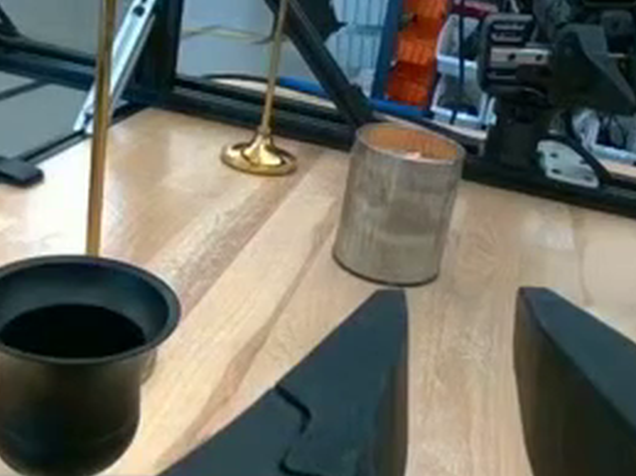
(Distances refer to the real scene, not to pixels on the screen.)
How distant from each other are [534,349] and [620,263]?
571 mm

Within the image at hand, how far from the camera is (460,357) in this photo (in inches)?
18.14

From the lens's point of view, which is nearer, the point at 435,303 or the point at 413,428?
the point at 413,428

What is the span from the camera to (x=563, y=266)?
599 mm

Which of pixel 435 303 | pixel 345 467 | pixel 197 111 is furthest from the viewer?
pixel 197 111

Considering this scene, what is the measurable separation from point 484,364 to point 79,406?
1.157ft

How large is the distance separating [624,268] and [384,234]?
0.221 meters

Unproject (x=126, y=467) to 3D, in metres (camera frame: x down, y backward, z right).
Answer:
(0.095, -0.345, -0.079)

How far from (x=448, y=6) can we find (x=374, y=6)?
1.081ft

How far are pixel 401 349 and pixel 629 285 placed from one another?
54.8cm

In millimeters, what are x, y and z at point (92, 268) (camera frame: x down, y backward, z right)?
(5, -147, -40)

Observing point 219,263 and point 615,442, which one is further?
point 219,263

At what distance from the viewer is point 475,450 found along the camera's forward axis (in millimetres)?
386

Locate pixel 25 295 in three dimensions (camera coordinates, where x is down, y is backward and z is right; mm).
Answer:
(10, -143, -50)

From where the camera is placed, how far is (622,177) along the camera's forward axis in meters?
0.761

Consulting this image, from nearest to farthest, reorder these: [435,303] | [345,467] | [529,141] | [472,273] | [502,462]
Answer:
1. [345,467]
2. [502,462]
3. [435,303]
4. [472,273]
5. [529,141]

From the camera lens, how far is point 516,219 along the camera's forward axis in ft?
2.224

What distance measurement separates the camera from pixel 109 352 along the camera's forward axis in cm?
14.9

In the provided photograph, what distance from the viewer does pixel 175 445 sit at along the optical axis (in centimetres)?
36.2

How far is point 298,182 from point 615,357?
603 mm

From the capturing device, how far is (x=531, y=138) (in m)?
0.733

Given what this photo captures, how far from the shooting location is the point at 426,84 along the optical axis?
9.645 ft

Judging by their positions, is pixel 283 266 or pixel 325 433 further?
pixel 283 266
